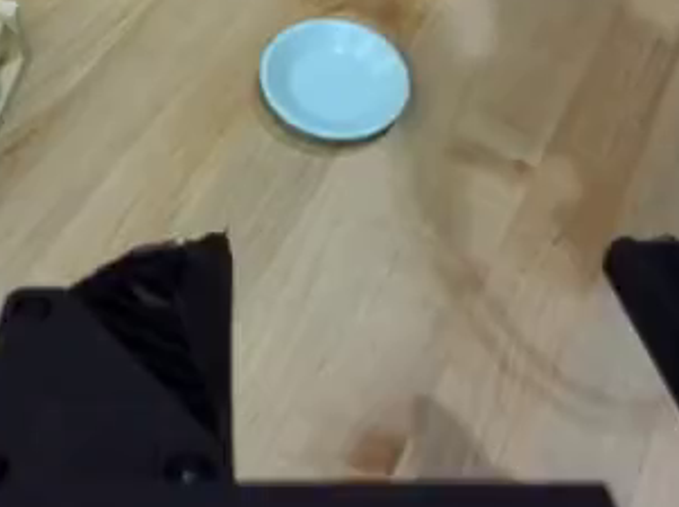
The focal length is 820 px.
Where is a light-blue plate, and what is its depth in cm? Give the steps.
Position in the image: (334, 66)
Edges: (260, 79), (409, 79)
Apparent size = 409 - 260 = 149 px
Physical size ≈ 8.0 cm
Distance from the camera = focal length * physical size / apparent size = 820 * 8.0 / 149 = 44.0 cm
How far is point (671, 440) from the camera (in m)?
0.357
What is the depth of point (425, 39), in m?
0.467
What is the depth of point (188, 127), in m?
0.425
